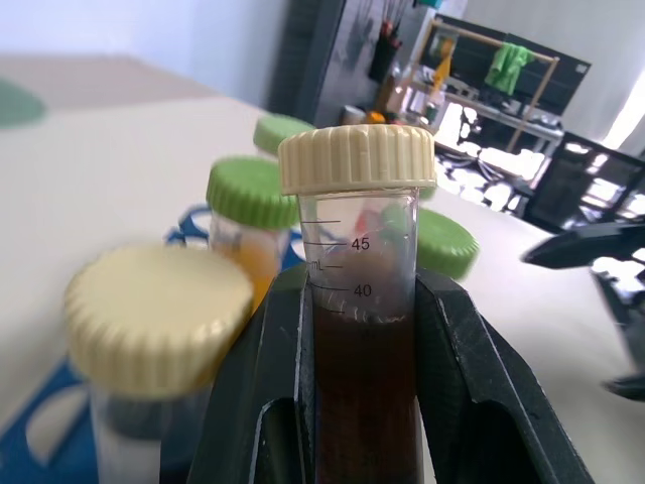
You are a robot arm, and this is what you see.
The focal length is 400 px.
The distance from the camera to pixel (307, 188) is 7.6 cm.
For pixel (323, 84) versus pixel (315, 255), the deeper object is pixel (323, 84).
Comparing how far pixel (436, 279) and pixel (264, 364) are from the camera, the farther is pixel (436, 279).
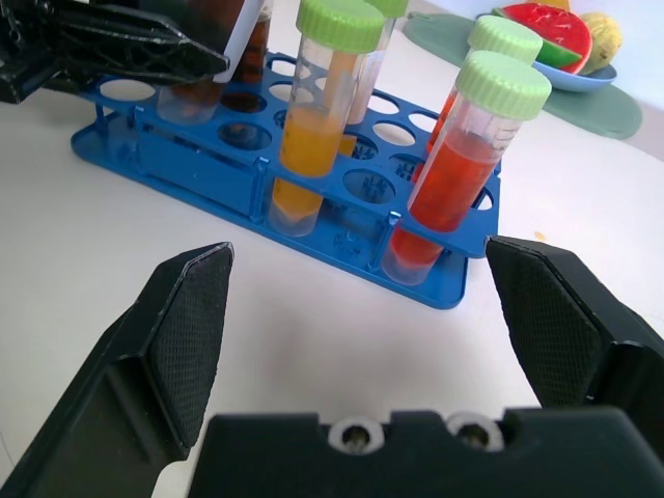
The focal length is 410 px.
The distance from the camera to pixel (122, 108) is 20.1 cm.
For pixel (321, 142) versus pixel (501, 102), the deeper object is pixel (321, 142).
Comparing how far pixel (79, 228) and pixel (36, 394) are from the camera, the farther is pixel (79, 228).
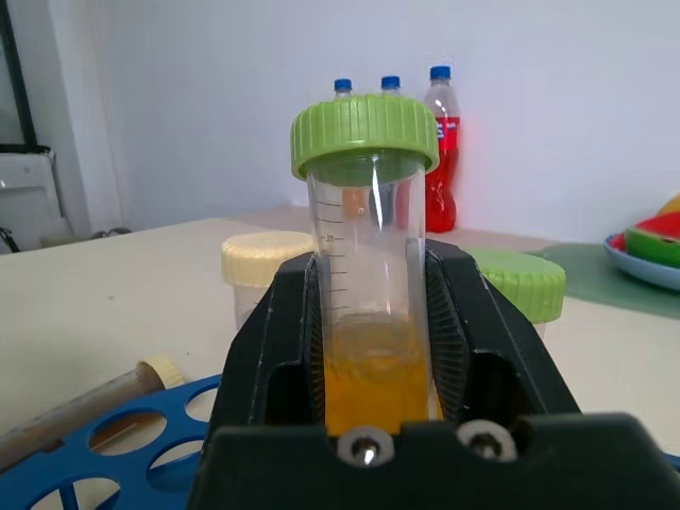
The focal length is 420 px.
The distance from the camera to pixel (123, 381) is 22.9 cm.
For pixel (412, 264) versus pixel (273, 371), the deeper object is pixel (412, 264).
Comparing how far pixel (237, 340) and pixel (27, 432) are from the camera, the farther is pixel (27, 432).
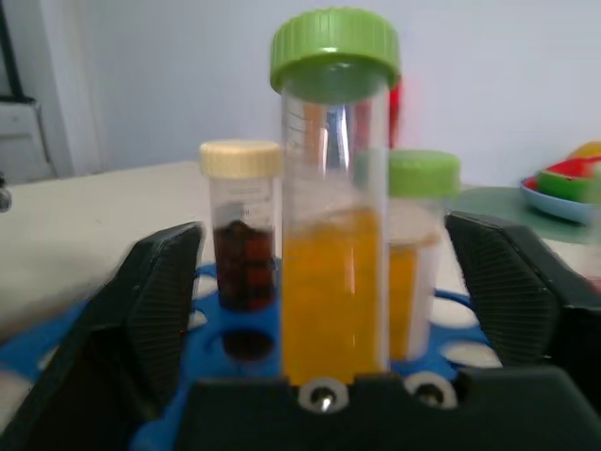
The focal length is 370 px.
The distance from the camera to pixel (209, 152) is 15.3 cm.
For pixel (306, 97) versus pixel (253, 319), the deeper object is pixel (253, 319).
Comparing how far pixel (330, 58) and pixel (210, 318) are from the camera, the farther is pixel (210, 318).
